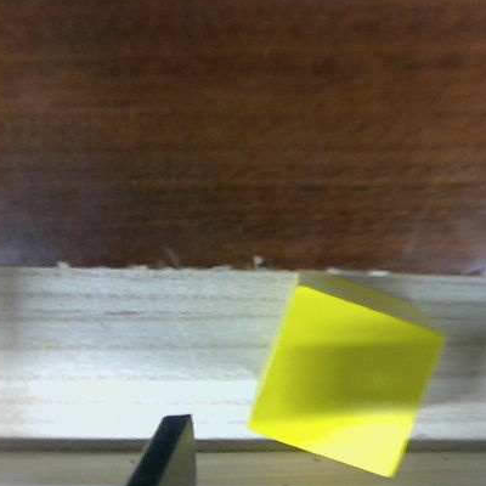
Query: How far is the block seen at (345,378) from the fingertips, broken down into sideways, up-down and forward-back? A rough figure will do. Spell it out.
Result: Zero centimetres to the left, then zero centimetres up, then three centimetres forward.
